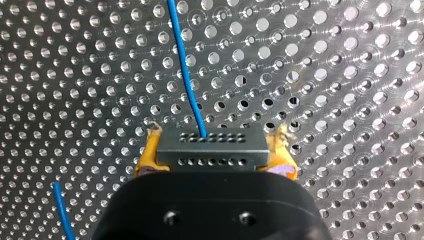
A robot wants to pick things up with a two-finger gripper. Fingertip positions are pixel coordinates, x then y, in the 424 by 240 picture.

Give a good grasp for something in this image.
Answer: [[51, 202], [73, 206]]

